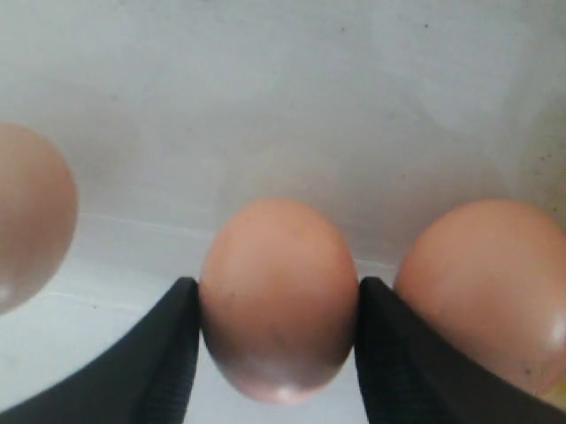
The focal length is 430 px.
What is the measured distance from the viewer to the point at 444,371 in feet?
0.243

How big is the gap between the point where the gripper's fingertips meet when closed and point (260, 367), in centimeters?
2.3

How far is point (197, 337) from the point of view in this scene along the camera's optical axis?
112 mm

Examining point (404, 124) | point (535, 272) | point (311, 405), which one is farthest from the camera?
point (311, 405)

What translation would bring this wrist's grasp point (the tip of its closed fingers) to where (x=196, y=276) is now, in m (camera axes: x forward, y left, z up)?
(0.028, 0.028, 0.004)

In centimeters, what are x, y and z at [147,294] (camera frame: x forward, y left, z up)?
(15.4, 4.7, -3.6)

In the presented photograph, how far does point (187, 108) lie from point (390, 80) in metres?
0.055

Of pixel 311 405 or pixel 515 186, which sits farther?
pixel 311 405

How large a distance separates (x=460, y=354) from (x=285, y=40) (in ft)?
0.267

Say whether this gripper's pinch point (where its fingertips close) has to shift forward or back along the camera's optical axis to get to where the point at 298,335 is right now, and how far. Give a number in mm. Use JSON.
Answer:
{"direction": "back", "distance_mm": 23}

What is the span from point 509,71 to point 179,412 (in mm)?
112

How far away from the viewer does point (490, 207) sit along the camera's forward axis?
0.342 ft

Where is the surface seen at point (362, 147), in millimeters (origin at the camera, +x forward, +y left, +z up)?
(121, -22, 13)

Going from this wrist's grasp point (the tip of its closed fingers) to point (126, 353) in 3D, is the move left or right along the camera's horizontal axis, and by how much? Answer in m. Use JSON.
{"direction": "left", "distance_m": 0.028}

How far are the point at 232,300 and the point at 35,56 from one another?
0.284 feet

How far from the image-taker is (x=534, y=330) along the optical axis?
90 mm

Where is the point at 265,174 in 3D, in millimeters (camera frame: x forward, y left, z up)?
(128, 5, 5)

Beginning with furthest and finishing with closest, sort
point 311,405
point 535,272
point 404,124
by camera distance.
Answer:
point 311,405
point 404,124
point 535,272

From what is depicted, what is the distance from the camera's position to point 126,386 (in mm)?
70

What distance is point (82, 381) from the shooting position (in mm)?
72

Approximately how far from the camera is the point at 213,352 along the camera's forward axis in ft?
0.346

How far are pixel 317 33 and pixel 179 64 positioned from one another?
0.038 m

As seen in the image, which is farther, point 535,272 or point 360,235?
point 360,235

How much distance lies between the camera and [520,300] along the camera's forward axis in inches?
3.59

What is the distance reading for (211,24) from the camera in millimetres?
112

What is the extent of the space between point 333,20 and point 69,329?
0.145 metres

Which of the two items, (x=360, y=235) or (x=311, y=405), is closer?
(x=360, y=235)
